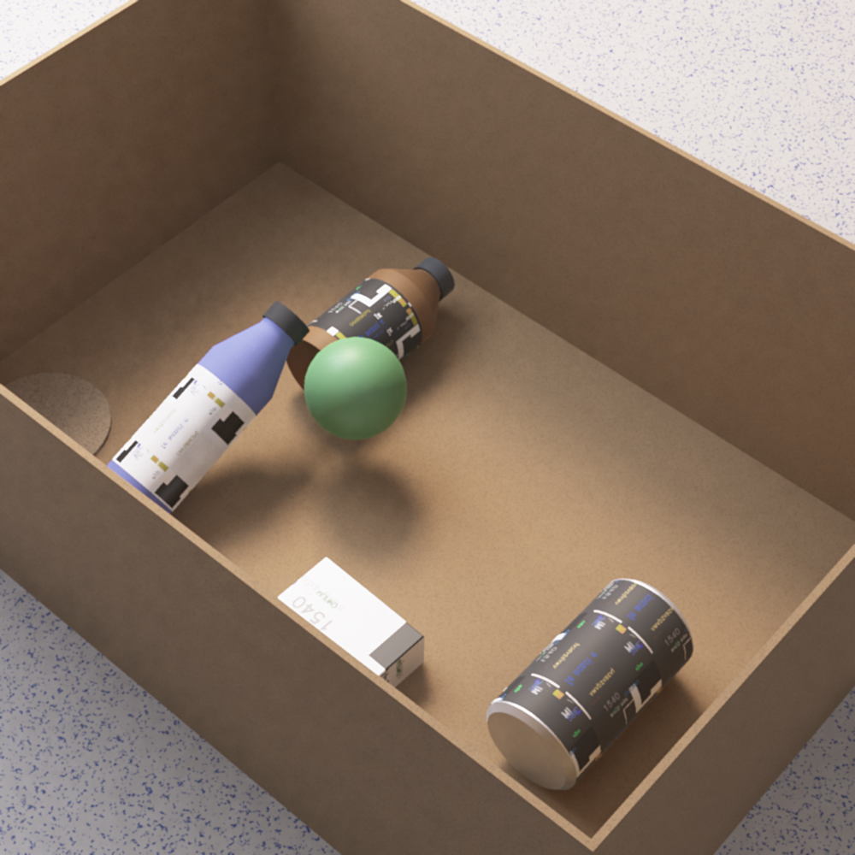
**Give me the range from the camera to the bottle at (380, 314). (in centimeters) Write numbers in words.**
One hundred twenty centimetres

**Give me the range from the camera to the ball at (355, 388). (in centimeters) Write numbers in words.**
One hundred eleven centimetres

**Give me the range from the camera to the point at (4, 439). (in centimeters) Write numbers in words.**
Ninety-eight centimetres

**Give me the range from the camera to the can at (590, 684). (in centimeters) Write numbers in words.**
One hundred centimetres

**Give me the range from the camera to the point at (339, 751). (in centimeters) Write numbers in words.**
Ninety-one centimetres

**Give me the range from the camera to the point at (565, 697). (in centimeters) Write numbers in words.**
One hundred centimetres

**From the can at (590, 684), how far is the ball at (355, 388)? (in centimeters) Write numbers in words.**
Twenty-four centimetres

